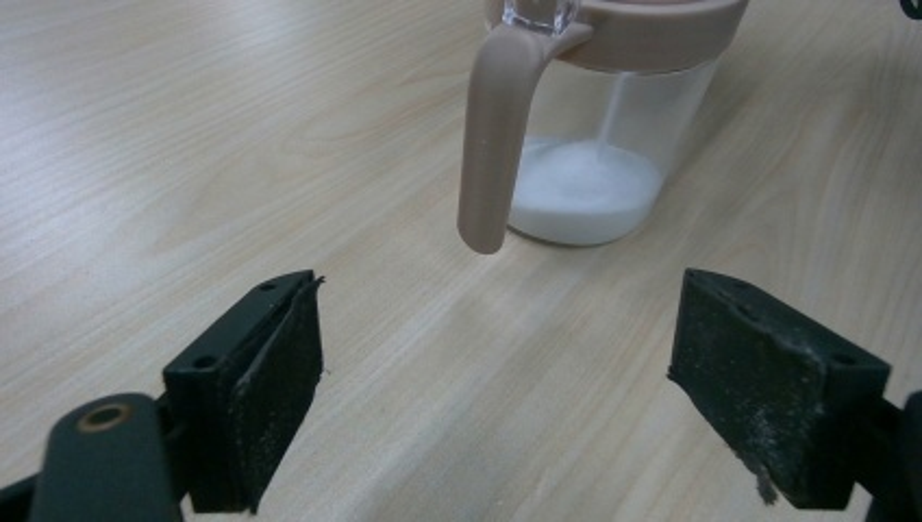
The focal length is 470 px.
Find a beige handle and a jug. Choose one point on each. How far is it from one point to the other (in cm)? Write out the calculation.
Beige handle: at (516, 53), depth ≈ 11.6 cm
Jug: at (564, 179), depth ≈ 16.8 cm
Gap across the image ≈ 3.2 cm
Depth gap = 16.8 − 11.6 = 5.2 cm
Straight-line distance = √(gap across the image² + depth gap²) = √(3.2² + 5.2²) = 6.1 cm
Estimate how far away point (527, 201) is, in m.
0.18
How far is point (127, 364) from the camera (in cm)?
15.5
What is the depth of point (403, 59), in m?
0.29
